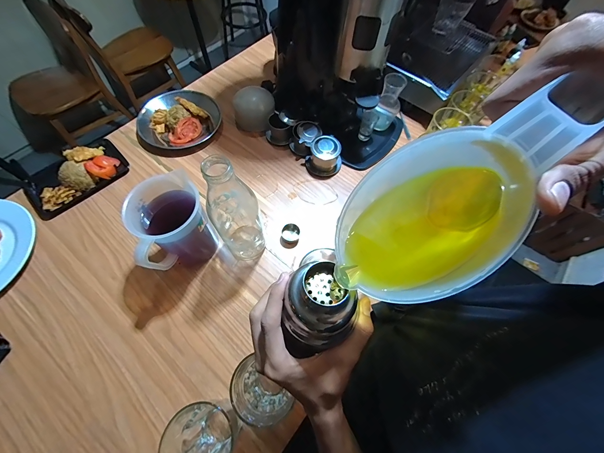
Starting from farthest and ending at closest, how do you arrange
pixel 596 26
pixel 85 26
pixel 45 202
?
pixel 85 26 > pixel 45 202 > pixel 596 26

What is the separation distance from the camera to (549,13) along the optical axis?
962 millimetres

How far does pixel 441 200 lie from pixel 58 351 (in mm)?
687

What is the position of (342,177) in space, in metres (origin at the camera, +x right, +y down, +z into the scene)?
(0.105, -0.127, 0.662)

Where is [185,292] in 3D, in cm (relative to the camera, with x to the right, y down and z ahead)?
(-23.7, 13.3, 52.3)

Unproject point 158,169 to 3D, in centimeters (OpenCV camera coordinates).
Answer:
(-36.3, -14.5, 65.1)

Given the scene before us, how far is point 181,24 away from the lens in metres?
2.055

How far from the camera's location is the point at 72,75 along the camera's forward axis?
170.0 centimetres

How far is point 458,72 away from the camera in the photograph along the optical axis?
0.739m

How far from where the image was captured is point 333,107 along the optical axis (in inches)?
26.98

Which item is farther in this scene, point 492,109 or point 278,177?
point 278,177

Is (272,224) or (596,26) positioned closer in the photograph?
(596,26)

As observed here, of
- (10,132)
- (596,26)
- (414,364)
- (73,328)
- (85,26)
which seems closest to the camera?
(596,26)

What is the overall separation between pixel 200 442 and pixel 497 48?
1346 mm

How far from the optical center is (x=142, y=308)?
0.503 m

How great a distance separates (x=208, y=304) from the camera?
512 mm

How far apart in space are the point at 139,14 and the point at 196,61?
0.516m

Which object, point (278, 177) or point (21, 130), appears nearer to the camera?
point (278, 177)

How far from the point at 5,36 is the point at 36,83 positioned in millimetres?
443

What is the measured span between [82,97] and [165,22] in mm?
913

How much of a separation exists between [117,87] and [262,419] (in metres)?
2.405

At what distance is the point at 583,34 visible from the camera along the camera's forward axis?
5.04 inches

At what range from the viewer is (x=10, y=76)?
1.720 metres
